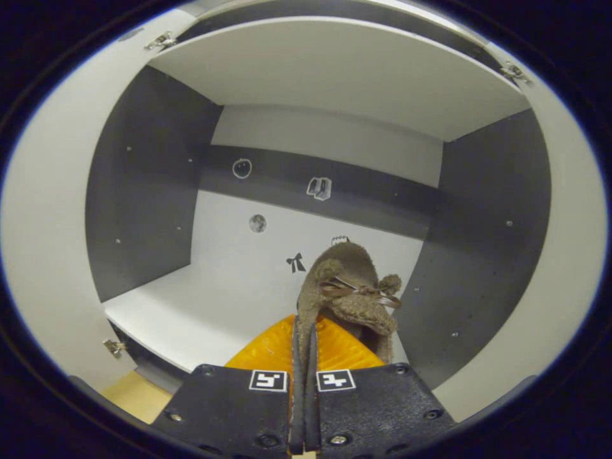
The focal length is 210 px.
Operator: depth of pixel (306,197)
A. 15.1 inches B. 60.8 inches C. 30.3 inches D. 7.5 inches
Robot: A. 15.1 inches
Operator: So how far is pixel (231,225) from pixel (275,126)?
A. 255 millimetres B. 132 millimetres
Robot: A. 255 millimetres
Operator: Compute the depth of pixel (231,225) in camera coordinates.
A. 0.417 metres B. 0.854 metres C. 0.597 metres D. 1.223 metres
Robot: A. 0.417 metres
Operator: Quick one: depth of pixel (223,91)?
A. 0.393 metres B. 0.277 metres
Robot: B. 0.277 metres
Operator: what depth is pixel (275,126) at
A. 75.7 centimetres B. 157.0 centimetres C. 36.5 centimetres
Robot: C. 36.5 centimetres
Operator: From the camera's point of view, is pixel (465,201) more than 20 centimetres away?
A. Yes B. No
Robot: A. Yes
